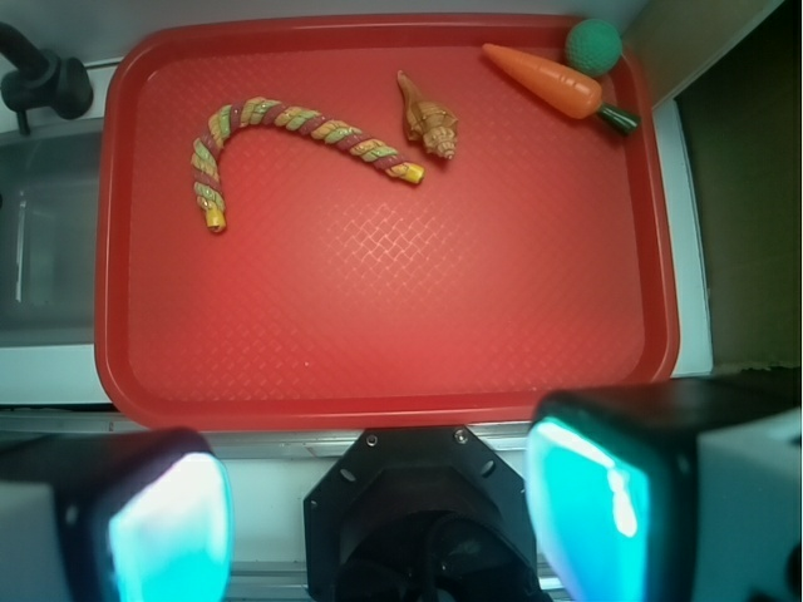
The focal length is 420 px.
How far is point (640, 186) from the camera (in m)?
0.30
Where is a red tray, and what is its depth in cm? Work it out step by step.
Location: (375, 327)
Edges: (98, 228), (664, 214)
Apparent size = √((664 − 98)² + (228 − 214)²) = 566 px
Physical size ≈ 40.2 cm
Depth = focal length × physical size / apparent size = 420 × 40.2 / 566 = 29.8 cm
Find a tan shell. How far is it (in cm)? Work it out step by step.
Location: (429, 117)
Edges: (408, 134), (435, 102)
Apparent size = √((435 − 408)² + (134 − 102)²) = 42 px
Physical size ≈ 2.8 cm
Depth = focal length × physical size / apparent size = 420 × 2.8 / 42 = 28.0 cm
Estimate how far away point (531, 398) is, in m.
0.28
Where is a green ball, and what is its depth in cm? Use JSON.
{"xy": [594, 47], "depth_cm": 28.3}
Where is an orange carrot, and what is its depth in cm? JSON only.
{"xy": [553, 79], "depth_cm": 28.9}
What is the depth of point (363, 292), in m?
0.29
